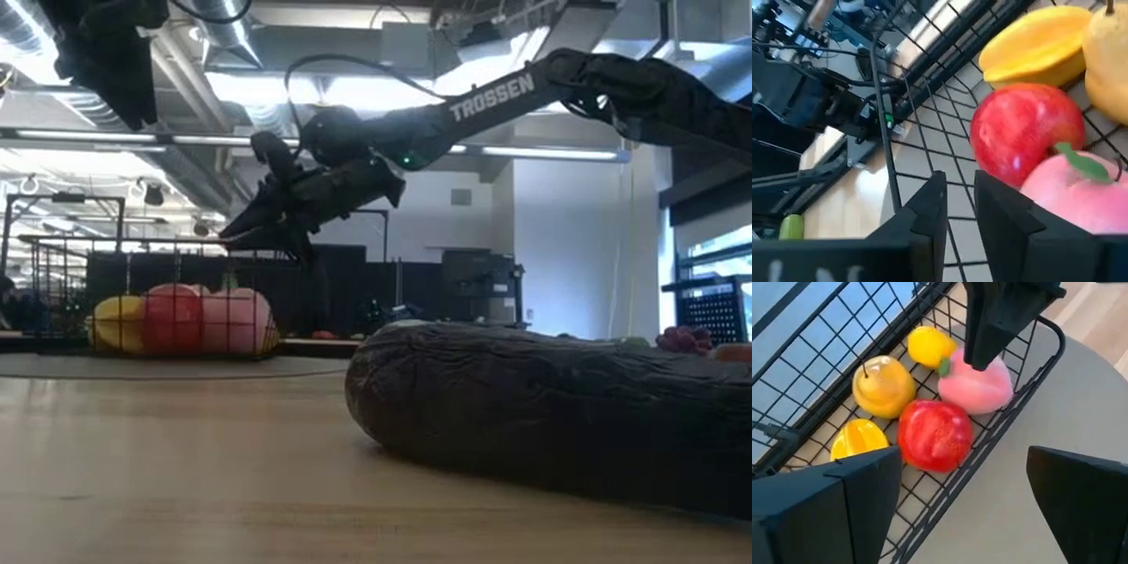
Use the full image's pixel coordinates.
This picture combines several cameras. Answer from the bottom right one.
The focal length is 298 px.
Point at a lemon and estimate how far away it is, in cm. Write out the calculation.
Position in the image: (927, 344)
Edge pixels: (921, 363), (938, 329)
Apparent span = sqrt((938 - 921)**2 + (363 - 329)**2) = 38 px
True span ~ 4.7 cm
Depth = focal length * true span / apparent span = 298 * 4.7 / 38 = 36.9 cm
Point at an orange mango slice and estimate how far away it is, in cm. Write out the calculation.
Position in the image: (860, 440)
Edge pixels: (832, 442), (881, 430)
Apparent span = sqrt((881 - 832)**2 + (442 - 430)**2) = 50 px
True span ~ 6.0 cm
Depth = focal length * true span / apparent span = 298 * 6.0 / 50 = 35.8 cm
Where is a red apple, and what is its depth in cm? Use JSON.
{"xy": [934, 432], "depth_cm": 30.4}
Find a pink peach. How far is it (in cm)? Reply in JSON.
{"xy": [976, 384], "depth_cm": 31.2}
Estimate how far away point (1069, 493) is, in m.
0.085
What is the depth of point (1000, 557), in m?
0.315
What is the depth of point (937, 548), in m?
0.328
